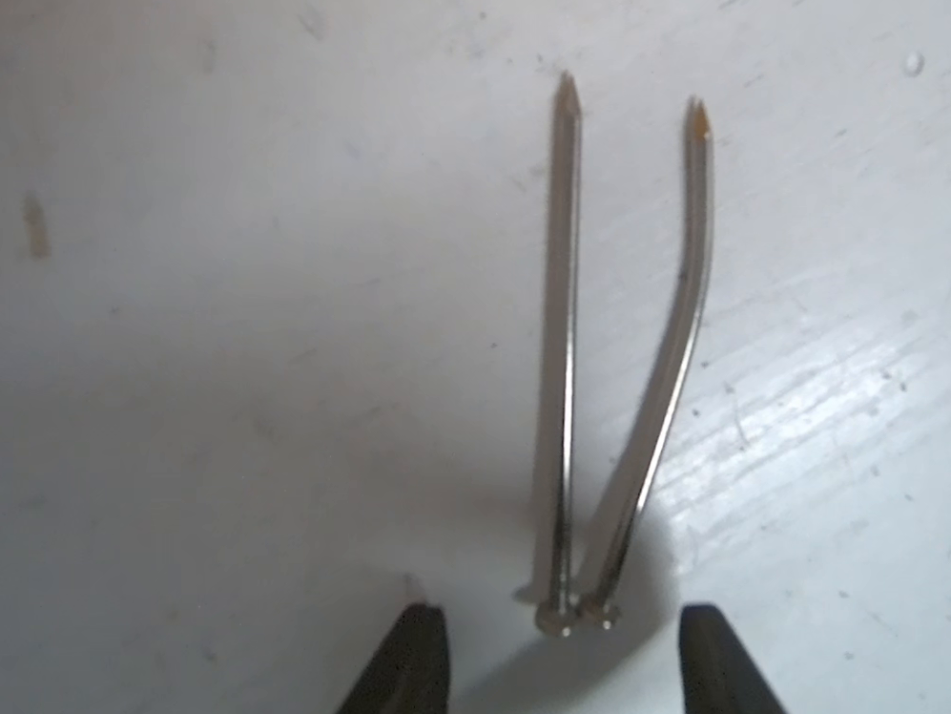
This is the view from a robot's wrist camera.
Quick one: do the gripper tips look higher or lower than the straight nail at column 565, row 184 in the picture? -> Lower
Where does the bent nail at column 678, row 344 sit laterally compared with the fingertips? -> Right by 1.7 cm
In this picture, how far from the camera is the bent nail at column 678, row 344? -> 9.9 cm
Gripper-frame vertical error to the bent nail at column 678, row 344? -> Up by 3.4 cm
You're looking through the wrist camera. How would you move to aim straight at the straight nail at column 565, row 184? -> Left by 0.1 cm, up by 5.6 cm
